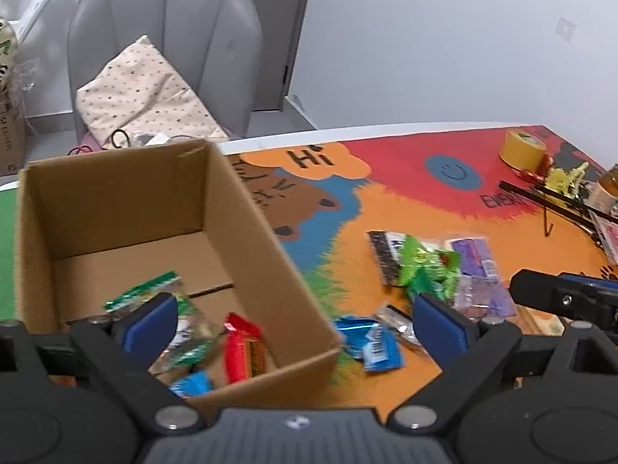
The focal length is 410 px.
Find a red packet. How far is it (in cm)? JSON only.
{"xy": [244, 353], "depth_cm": 25.4}
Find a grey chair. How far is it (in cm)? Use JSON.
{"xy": [170, 21], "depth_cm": 91.3}
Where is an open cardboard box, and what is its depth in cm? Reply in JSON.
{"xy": [290, 273], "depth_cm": 23.0}
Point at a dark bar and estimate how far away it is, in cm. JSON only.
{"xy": [383, 254], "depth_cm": 37.7}
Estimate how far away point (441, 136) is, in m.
0.678
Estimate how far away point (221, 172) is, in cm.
30.3
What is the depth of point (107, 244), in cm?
32.6
